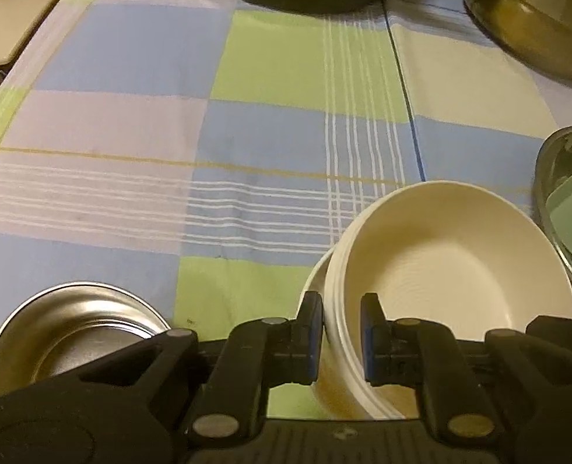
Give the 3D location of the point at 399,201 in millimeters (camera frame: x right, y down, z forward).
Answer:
(49, -13, 182)

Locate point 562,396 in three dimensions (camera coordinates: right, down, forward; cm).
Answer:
(4.6, 3.0, 6.0)

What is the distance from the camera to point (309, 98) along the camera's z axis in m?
0.37

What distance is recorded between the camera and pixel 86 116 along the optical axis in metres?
0.33

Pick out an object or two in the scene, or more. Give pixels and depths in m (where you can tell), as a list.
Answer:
- small steel bowl (75, 333): 0.236 m
- checked tablecloth (296, 129): 0.345 m
- smaller white bowl (334, 330)
- large cream bowl (448, 269): 0.198 m

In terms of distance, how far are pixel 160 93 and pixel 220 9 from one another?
0.15 metres

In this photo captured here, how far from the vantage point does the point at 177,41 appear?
0.39 m

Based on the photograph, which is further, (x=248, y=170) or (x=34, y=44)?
(x=34, y=44)

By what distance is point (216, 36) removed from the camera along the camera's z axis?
0.40 m

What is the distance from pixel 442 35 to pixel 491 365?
0.46 metres

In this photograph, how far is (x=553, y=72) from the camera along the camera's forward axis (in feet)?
1.36

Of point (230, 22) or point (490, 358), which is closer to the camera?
point (490, 358)

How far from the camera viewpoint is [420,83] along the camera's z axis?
0.39 metres

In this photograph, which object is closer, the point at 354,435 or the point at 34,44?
the point at 354,435

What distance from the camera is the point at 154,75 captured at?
362 mm

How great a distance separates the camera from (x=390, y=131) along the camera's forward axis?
13.92 inches

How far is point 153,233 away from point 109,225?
32 mm

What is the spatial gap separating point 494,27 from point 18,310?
52.8cm
